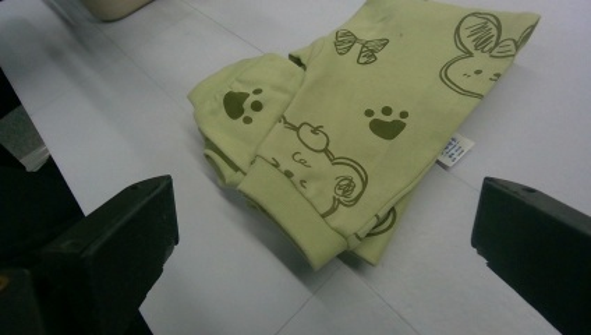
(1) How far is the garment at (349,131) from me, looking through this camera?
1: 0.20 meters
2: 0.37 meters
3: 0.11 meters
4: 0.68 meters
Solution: 1
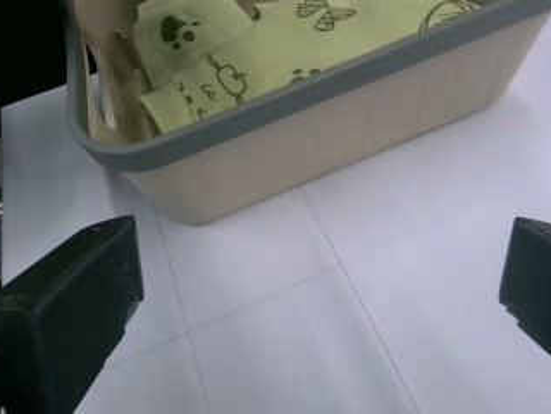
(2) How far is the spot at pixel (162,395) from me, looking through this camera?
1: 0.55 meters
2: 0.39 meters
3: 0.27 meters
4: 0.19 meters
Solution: 4
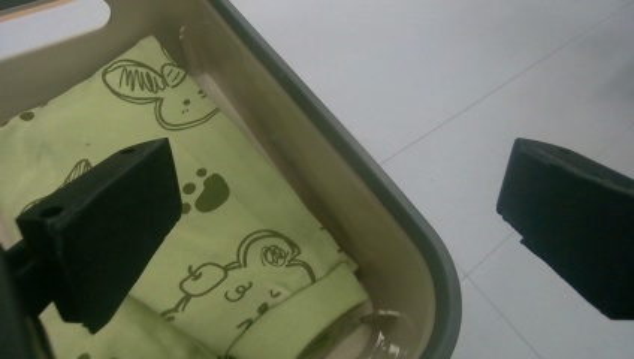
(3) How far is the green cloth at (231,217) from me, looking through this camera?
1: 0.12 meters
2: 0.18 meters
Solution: 2
